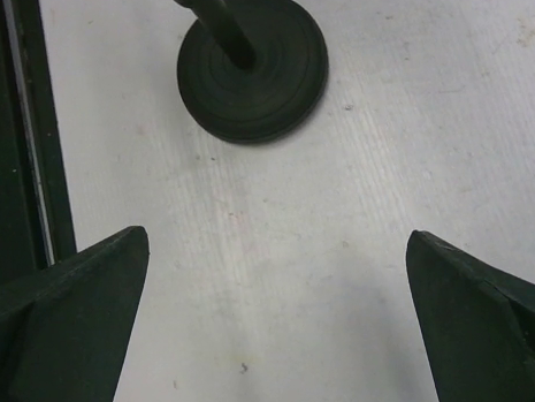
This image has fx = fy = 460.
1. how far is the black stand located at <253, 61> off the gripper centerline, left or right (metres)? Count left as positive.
+0.019
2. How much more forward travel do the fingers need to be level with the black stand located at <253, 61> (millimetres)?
187
